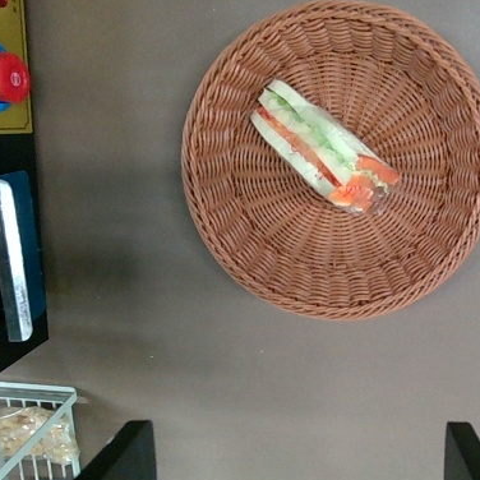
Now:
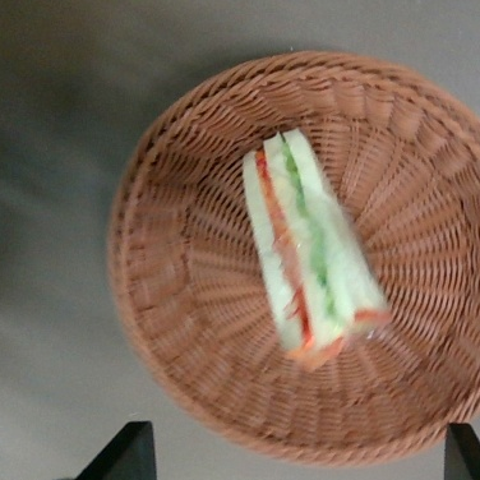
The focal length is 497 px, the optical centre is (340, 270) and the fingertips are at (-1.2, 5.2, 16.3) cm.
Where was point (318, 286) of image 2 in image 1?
[328, 152]
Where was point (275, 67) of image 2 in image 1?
[242, 42]
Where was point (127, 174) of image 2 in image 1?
[183, 160]
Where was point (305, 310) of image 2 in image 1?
[328, 171]
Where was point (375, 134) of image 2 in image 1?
[327, 58]
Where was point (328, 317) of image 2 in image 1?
[342, 165]
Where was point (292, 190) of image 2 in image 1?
[288, 113]
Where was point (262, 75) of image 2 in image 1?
[237, 52]
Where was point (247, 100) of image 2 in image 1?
[234, 75]
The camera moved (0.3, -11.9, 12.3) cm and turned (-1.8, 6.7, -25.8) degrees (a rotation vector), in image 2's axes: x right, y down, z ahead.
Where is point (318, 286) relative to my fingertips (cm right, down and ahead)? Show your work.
Match in image 1: (328, 152)
Lens distortion: small
With the camera's turn undone = (328, 152) rotated by (1.8, -6.7, 25.8) degrees = (328, 129)
Shift in y = 129 - 286 = -157 px
Pixels from centre = 129 - 270 = -141 px
Depth = (focal length * move down - pixels from centre * move ahead) / shift = (497 * (-11.9) - (-141) * 12.3) / (-157) = (-5914.3 - (-1734.3)) / (-157) = -4180 / (-157) = 26.6 cm
Right of the camera = (x - centre x) * depth / focal length = (318 - 340) * 26.6 / 497 = -1.2 cm
Down from the camera = (y - centre y) * depth / focal length = (286 - 270) * 26.6 / 497 = 0.9 cm
From the fingertips = (right, down, depth) - fingertips = (-1.2, 0.9, 26.6) - (-1.2, 5.2, 16.3) = (0.0, -4.3, 10.3) cm
Would closing now pinch that exact spot? no
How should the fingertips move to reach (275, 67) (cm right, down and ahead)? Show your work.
Match in image 1: (242, 42)
Lens distortion: small
With the camera's turn undone = (242, 42) rotated by (1.8, -6.7, 25.8) degrees = (298, -15)
Shift in y = -15 - 67 = -82 px
Pixels from centre = -15 - 270 = -285 px
Depth = (focal length * move down - pixels from centre * move ahead) / shift = (497 * (-11.9) - (-285) * 12.3) / (-82) = (-5914.3 - (-3505.5)) / (-82) = -2408.8 / (-82) = 29.4 cm
Right of the camera = (x - centre x) * depth / focal length = (275 - 340) * 29.4 / 497 = -3.8 cm
Down from the camera = (y - centre y) * depth / focal length = (67 - 270) * 29.4 / 497 = -12.0 cm
From the fingertips = (right, down, depth) - fingertips = (-3.8, -12.0, 29.4) - (-1.2, 5.2, 16.3) = (-2.6, -17.2, 13.1) cm
Would closing now pinch that exact spot? no
